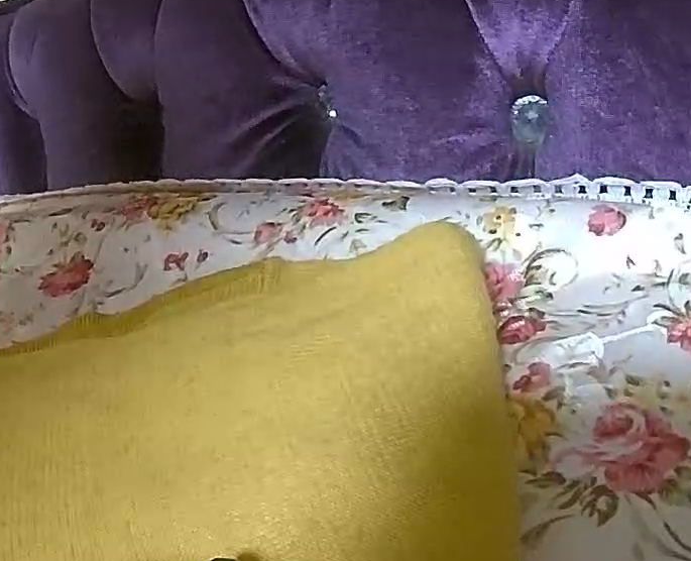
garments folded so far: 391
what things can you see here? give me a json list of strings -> ["yellow knit fabric", "floral cloth with white trim", "purple tufted velvet backrest", "shiny buttons"]
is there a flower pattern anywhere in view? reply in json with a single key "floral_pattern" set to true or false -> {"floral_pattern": true}
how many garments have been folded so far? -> 391 garments have been folded so far.
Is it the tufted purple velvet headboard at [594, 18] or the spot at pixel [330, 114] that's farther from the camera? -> spot at pixel [330, 114]
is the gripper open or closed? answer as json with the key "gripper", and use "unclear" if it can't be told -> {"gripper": "unclear"}
